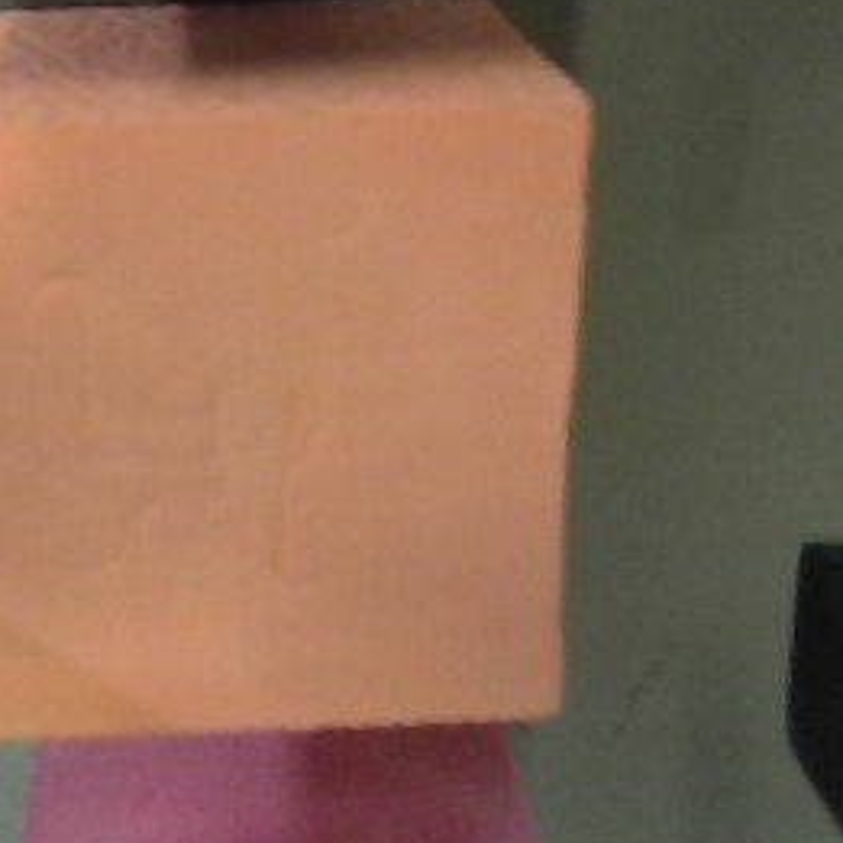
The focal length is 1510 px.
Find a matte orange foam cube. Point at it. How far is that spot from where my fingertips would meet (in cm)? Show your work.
Where the fingertips would meet: at (338, 575), depth ≈ 15.9 cm
Matte orange foam cube: at (250, 260), depth ≈ 12.8 cm
Ahead = object depth − fingertip depth = 12.8 − 15.9 = -3.1 cm
Right of the fingertips ≈ -1.0 cm
Down from the fingertips ≈ -3.4 cm
Total distance = √(ahead² + right² + down²) = √((-3.1)² + (-1.0)² + (-3.4)²) = 4.7 cm
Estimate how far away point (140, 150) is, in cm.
12.6
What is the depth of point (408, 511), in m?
0.134
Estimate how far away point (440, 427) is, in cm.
13.2
